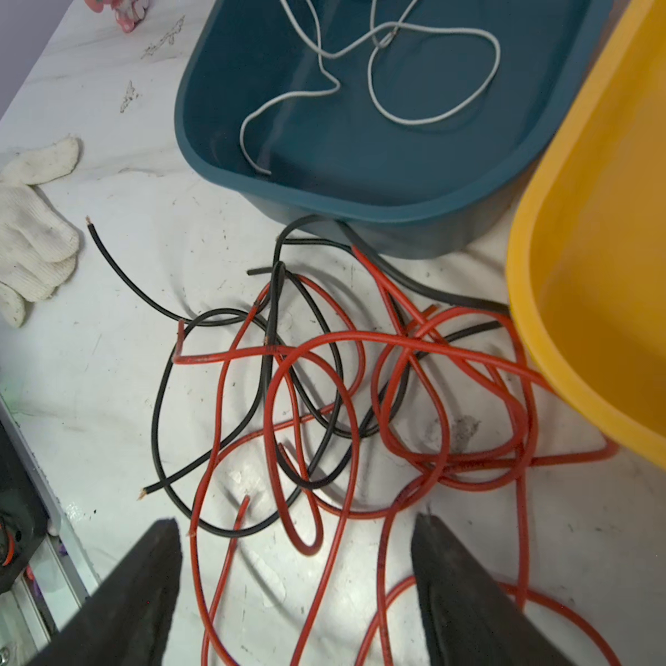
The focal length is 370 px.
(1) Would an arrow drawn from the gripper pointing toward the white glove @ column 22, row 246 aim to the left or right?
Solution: Left.
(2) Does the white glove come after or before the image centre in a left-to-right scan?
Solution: Before.
